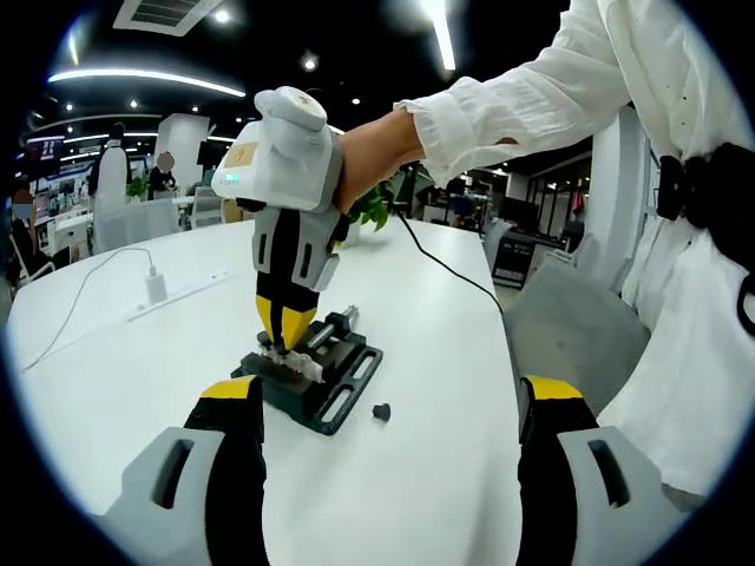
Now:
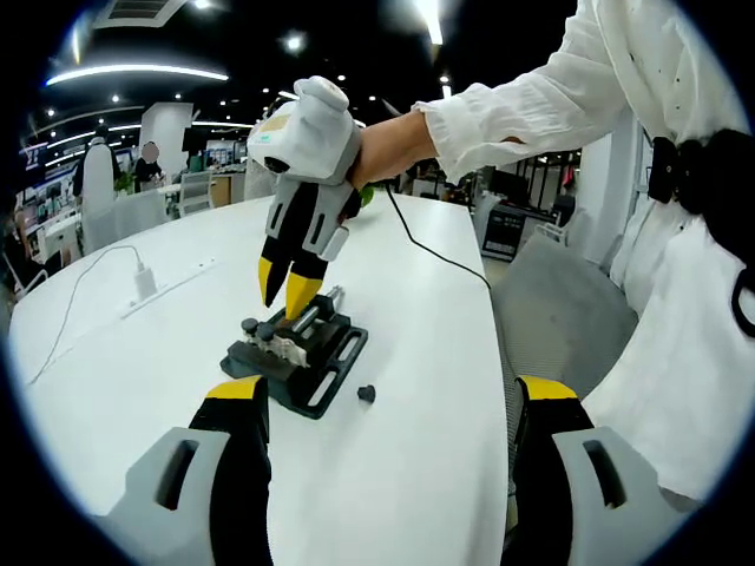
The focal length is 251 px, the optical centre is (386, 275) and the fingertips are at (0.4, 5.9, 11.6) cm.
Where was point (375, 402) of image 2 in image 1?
[390, 420]
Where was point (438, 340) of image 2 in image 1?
[452, 361]
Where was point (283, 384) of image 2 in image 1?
[298, 399]
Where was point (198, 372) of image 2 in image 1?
[206, 376]
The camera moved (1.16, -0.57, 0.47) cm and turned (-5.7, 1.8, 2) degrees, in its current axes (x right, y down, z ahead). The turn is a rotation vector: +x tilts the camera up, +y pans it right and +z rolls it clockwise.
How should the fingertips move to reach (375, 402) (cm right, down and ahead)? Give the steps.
Same point in image 1: (390, 420)
Lens distortion: too large to triangulate
Depth by eye ≈ 23.4 cm
Right of the camera ≈ -1.2 cm
Down from the camera ≈ 13.0 cm
Offset = (right, down, depth) - fingertips = (-1.2, 13.0, 23.4) - (0.4, 5.9, 11.6) = (-1.6, 7.1, 11.8) cm
Would the fingertips close on that exact spot? no
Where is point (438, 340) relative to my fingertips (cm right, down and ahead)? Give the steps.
Same point in image 1: (452, 361)
Lens distortion: small
Without the rotation = (452, 361) rotated by (5.7, -1.8, -2) degrees = (444, 331)
Parallax in y = 331 - 340 = -9 px, too small to triangulate
Depth by eye ≈ 34.3 cm
Right of the camera ≈ 7.3 cm
Down from the camera ≈ 9.2 cm
Offset = (right, down, depth) - fingertips = (7.3, 9.2, 34.3) - (0.4, 5.9, 11.6) = (6.9, 3.3, 22.7) cm
Would the fingertips close on that exact spot? no
